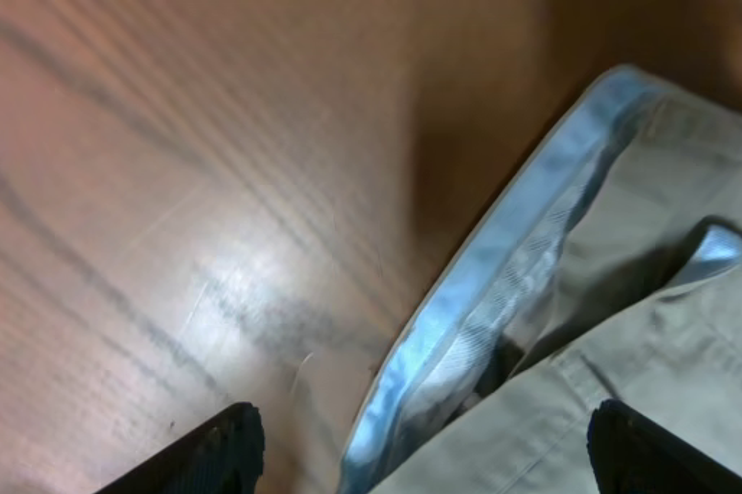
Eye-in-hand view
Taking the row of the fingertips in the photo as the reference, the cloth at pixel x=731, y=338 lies above it.
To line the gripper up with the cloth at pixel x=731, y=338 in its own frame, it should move 13.6cm right and 5.0cm down.
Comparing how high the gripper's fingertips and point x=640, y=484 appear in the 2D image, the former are higher.
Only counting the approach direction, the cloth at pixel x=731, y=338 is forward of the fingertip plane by 10.2cm.
